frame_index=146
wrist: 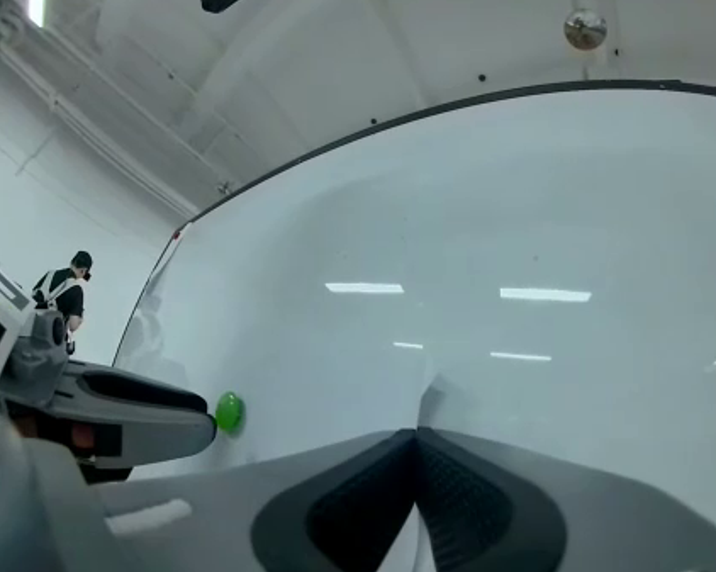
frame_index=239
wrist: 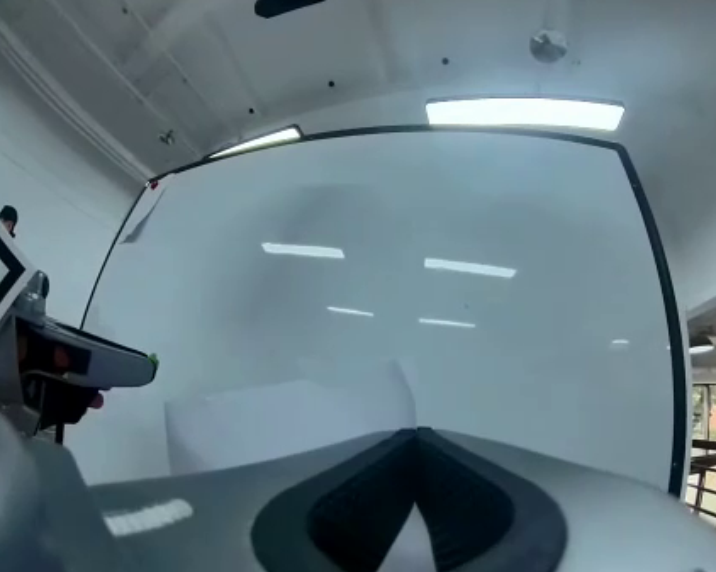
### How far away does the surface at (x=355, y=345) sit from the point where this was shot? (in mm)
273 millimeters

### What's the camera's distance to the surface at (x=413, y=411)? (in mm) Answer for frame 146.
108 millimeters

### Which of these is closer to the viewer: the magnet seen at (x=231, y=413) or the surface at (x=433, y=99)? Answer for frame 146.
the magnet seen at (x=231, y=413)

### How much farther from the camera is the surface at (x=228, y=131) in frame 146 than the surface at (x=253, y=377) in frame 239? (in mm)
2503 millimeters

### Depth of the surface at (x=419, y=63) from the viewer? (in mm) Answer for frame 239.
1781 millimeters

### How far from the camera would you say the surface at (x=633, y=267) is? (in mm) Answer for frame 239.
195 millimeters

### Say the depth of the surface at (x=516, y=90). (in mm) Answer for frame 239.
1639 millimeters

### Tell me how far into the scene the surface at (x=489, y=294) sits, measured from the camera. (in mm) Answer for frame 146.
114 millimeters

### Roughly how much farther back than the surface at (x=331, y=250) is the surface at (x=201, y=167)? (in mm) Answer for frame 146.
2606 millimeters

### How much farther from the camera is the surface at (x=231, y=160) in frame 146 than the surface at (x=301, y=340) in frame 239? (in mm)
2852 millimeters

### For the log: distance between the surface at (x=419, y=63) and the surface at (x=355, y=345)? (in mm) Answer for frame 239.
2524 millimeters

